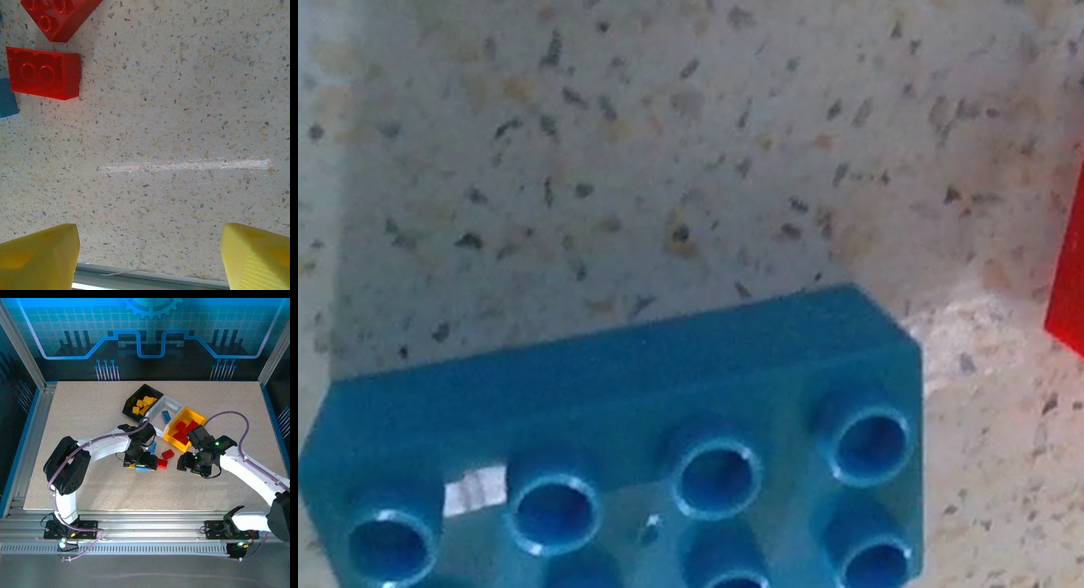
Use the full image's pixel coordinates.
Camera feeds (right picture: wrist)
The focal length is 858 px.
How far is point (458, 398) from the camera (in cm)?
9.0
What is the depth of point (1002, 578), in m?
0.13
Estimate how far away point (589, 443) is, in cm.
8.6
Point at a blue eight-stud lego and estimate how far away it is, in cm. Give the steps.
Pixel: (619, 512)
Edges: (328, 554), (923, 441)
Size in the image = √((923 − 328)² + (554 − 441)²) = 606 px
Real size ≈ 6.1 cm
Distance = focal length × real size / size in the image = 858 × 6.1 / 606 = 8.6 cm
